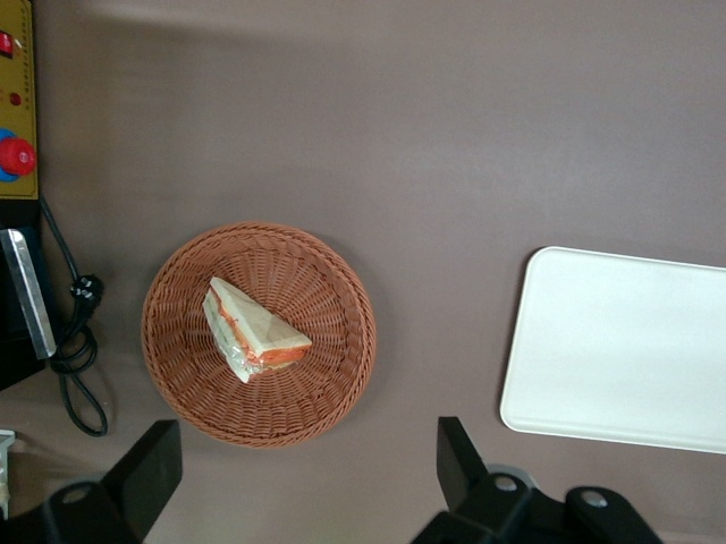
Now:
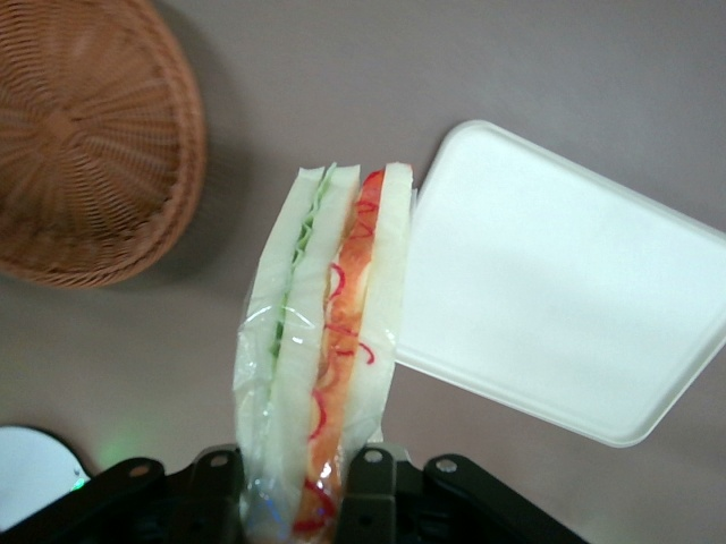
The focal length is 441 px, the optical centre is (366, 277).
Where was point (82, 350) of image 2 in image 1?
[289, 493]
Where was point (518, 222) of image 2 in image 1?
[593, 303]
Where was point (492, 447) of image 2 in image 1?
[632, 484]
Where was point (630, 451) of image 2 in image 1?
out of view
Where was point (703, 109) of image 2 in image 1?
[693, 194]
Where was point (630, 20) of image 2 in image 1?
[622, 158]
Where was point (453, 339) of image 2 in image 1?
[572, 403]
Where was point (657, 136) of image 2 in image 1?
[669, 219]
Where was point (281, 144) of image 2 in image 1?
[412, 299]
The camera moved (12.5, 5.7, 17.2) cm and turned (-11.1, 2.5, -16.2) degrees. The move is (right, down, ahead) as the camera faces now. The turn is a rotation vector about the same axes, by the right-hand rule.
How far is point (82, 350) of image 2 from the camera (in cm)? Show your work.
Match in image 1: (289, 493)
Lens distortion: small
With the camera's turn undone = (289, 493) rotated by (11.1, -2.5, 16.2) degrees = (232, 368)
Shift in x = 232 − 82 = 150 px
Pixels from centre = 232 − 366 = -134 px
Depth = (focal length × move right − pixels from centre × move ahead) / shift = (441 × 12.5 − (-134) × 17.2) / 150 = (5512.5 − (-2304.8)) / 150 = 7817.3 / 150 = 52.1 cm
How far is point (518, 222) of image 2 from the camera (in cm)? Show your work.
Match in image 1: (593, 303)
Lens distortion: small
With the camera's turn undone = (593, 303) rotated by (11.1, -2.5, 16.2) degrees = (564, 277)
Shift in y = 277 − 222 = 55 px
Pixels from centre = 277 − 277 = 0 px
Depth = (focal length × move down − pixels from centre × move ahead) / shift = (441 × 5.7 − 0 × 17.2) / 55 = (2513.7 − 0) / 55 = 2513.7 / 55 = 45.7 cm
